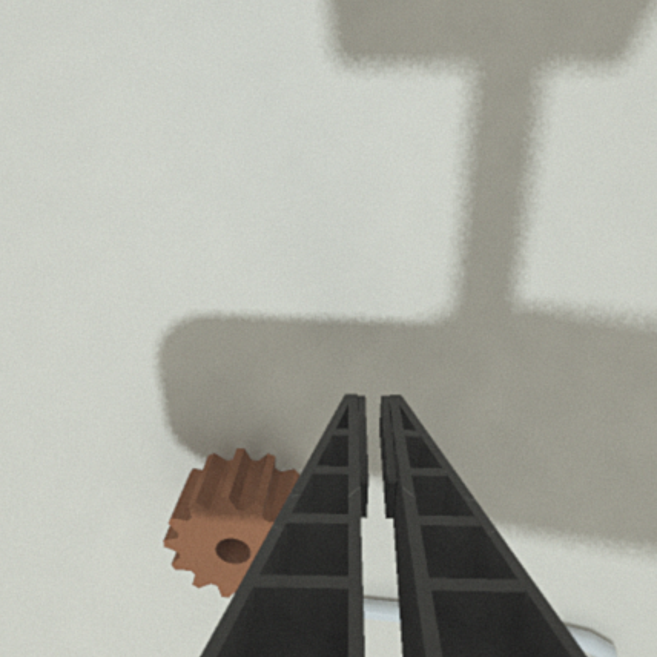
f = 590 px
[INFO] point x=395, y=23 vs the gear located at x=226, y=511 farther: gear located at x=226, y=511
[INFO] deeper object, point x=409, y=321 vs point x=623, y=2: point x=409, y=321
[INFO] point x=623, y=479 distance to camera (m): 0.174
[INFO] line length the gear located at x=226, y=511 to point x=557, y=0 (m): 0.147
[INFO] farther one between point x=421, y=341 and point x=557, y=0: point x=421, y=341
[INFO] sensor-to-point x=72, y=94 distance (m): 0.138
[INFO] Distance (point x=72, y=94, point x=623, y=479) (m): 0.182
